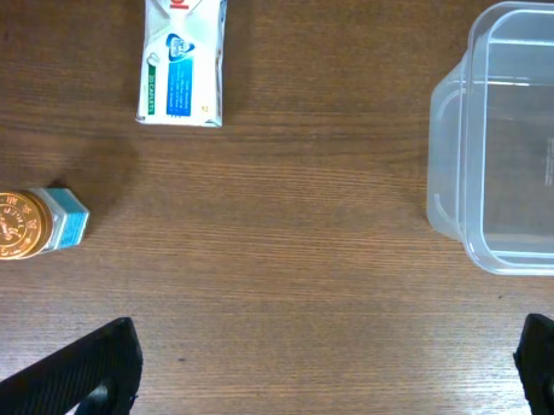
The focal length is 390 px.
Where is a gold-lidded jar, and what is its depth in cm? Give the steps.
Position in the image: (11, 222)
Edges: (12, 192), (12, 258)
Apparent span = 258 - 192 = 66 px
Physical span ≈ 3.7 cm
Distance = focal length · physical span / apparent span = 390 · 3.7 / 66 = 21.9 cm
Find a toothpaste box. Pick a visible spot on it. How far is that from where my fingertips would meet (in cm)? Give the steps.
Where the fingertips would meet: pixel (329, 337), depth ≈ 9.5 cm
Toothpaste box: pixel (180, 94), depth ≈ 24.0 cm
Ahead = object depth - fingertip depth = 24.0 - 9.5 = 14.5 cm
Right of the fingertips ≈ -9.4 cm
Down from the fingertips ≈ -9.8 cm
Distance = √(ahead² + right² + down²) = √(14.5² + (-9.4)² + (-9.8)²) = 19.9 cm
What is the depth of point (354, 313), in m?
0.28
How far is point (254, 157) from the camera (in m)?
0.28
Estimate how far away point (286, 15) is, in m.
0.28
